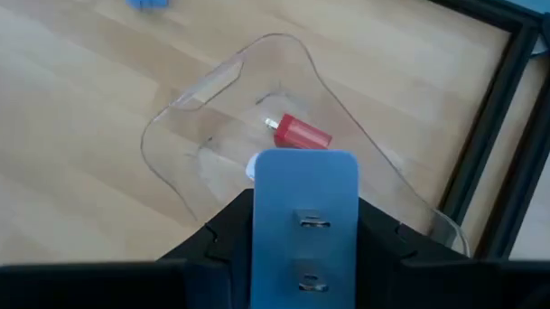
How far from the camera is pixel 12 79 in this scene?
368 millimetres

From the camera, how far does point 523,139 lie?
32.8 cm

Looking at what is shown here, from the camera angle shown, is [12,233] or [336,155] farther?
[12,233]

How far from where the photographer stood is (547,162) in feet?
1.051

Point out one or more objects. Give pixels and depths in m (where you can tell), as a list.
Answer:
- red block [302, 133]: 0.299 m
- clear tray [174, 112]

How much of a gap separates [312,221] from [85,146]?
1.218ft

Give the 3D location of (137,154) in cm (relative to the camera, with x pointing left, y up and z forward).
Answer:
(16.7, -0.1, 35.2)

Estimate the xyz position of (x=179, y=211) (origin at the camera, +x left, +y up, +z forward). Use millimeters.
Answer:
(112, -67, 342)

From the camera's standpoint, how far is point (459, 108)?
34.7 centimetres

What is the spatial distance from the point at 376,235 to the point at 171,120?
32.9 centimetres

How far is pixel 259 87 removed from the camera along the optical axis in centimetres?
35.8

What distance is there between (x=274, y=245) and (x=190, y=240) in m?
0.022

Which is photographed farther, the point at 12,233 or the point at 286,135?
the point at 12,233

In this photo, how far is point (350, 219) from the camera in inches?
3.17

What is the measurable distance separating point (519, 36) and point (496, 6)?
0.044m

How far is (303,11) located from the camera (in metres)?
0.369

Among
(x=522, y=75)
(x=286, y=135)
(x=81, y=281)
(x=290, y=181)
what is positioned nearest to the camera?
(x=81, y=281)

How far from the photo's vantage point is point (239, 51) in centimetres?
36.5
